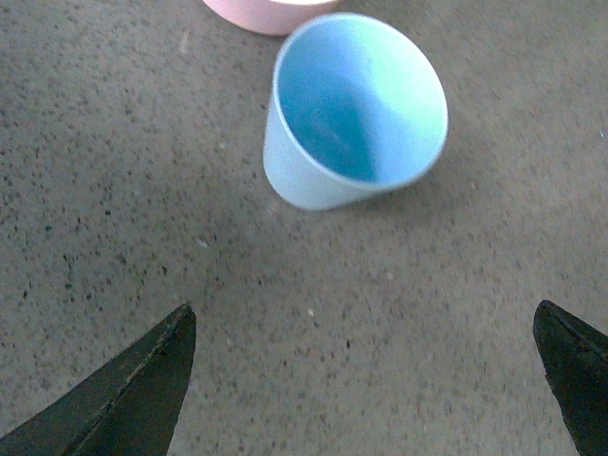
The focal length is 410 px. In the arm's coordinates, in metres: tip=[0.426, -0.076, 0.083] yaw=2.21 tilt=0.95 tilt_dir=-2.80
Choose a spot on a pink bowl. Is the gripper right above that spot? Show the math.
Pink bowl: pixel (269, 1)
Spot straight below the gripper: (246, 344)
Error right in the image ≈ -0.017 m (as if seen from straight overhead; perspective puts the point's pixel right of the landing spot)
Error up in the image ≈ 0.166 m
Image right, in the arm's axes = (cos(yaw), sin(yaw)) = (cos(2.21), sin(2.21)) = (-0.597, 0.803)
Image up, in the arm's axes = (-sin(yaw), cos(yaw)) = (-0.803, -0.597)
Move = error right × image right + error up × image up = -0.017 × (-0.597, 0.803) + 0.166 × (-0.803, -0.597) = (-0.123, -0.113) m
New position = tip + move = (0.426, -0.076) + (-0.123, -0.113) = (0.303, -0.189) m
Distance to move = √((-0.123)² + (-0.113)²) = 0.167 m
Lined up (within 0.02 m)? 0.167 ≥ 0.02, so no
